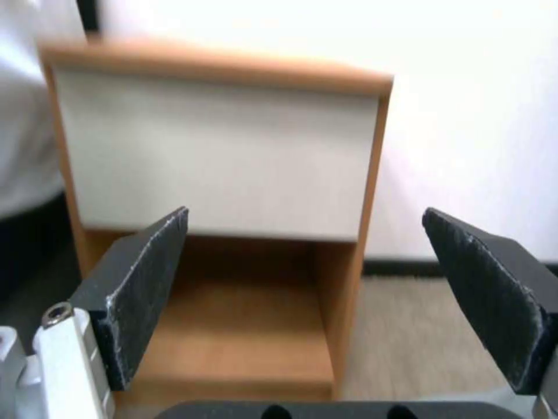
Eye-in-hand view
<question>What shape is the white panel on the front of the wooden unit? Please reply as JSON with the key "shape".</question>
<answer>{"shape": "rectangle"}</answer>
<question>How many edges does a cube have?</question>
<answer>Twelve edges</answer>
<question>Tell me the distance from the viewpoint to the point at (215, 157).</question>
<answer>It's about 334 millimetres away.</answer>
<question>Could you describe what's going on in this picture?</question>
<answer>A blurry wooden cabinet or shelf unit with a white front panel and an open lower compartment stands in front of a pale wall. Dark gripper fingers come in from the left and right edges of the view. Part of someone or something in white and black shows at the far left.</answer>
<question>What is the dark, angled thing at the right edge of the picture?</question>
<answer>It is one of the gripper's fingers, with a black, flat-looking pad.</answer>
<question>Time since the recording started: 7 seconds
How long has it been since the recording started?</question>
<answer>It has been 7 seconds since the recording started.</answer>
